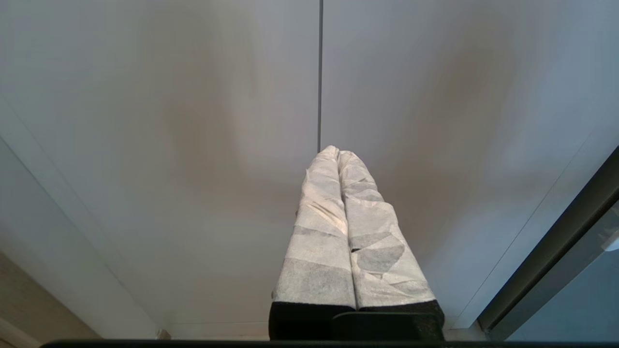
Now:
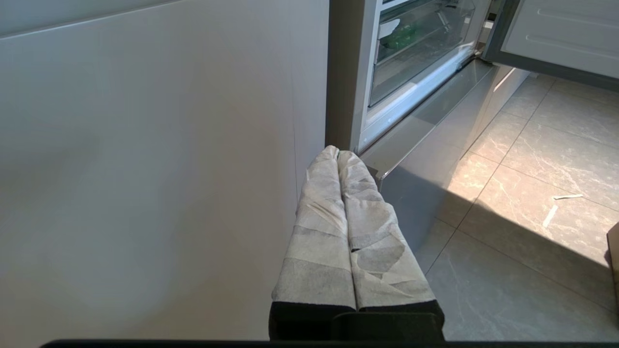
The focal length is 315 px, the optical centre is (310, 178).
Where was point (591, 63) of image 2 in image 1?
out of view
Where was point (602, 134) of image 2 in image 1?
out of view
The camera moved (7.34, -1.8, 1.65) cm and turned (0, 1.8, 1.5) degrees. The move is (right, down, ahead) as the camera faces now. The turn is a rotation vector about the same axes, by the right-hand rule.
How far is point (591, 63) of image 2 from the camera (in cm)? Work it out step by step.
In image 1: out of view, so can't triangulate
Estimated depth ≈ 67.5 cm
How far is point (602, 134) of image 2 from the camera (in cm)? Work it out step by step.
In image 1: out of view, so can't triangulate
Estimated depth ≈ 190.1 cm
